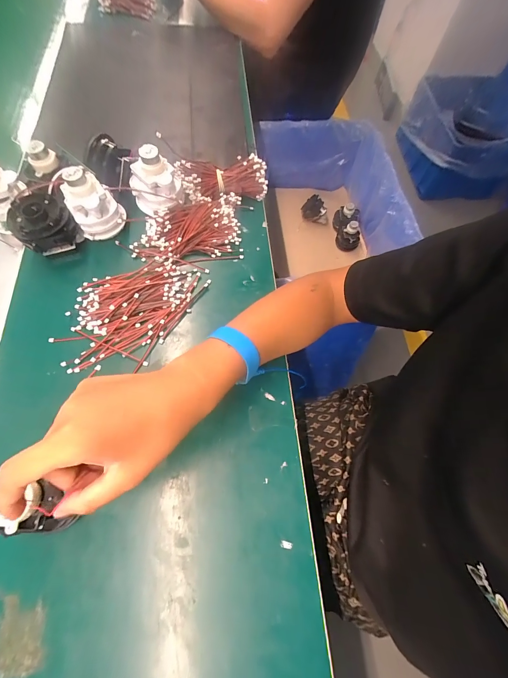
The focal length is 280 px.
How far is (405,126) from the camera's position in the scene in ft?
5.035

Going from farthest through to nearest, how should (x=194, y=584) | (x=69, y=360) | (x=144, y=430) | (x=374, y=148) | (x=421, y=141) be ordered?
(x=421, y=141) → (x=374, y=148) → (x=69, y=360) → (x=194, y=584) → (x=144, y=430)

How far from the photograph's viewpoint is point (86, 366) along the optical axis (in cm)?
33.6

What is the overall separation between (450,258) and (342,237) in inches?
27.26

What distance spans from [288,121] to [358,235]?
0.409 m

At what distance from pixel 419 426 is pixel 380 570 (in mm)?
172

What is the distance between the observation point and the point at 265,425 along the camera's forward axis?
32.3 cm

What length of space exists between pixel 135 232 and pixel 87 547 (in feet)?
1.255

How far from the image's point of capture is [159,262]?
39.4 centimetres

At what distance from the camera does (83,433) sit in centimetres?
17.9

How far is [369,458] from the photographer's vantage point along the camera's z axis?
38.5 centimetres

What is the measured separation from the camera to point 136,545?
10.88 inches

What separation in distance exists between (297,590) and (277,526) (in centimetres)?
5.4

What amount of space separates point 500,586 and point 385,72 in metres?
2.344

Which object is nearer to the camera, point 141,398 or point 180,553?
point 141,398

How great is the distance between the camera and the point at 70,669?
0.792 feet

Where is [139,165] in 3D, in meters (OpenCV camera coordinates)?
(-0.150, -0.228, 0.374)

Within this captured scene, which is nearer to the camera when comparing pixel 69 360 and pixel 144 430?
pixel 144 430

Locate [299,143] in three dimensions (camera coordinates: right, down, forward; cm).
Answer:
(14.1, -60.9, 88.8)

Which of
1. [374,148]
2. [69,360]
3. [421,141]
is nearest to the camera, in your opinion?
[69,360]

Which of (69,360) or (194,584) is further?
(69,360)

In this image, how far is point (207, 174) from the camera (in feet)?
1.391

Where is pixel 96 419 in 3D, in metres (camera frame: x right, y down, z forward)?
(-0.103, 0.053, 0.186)
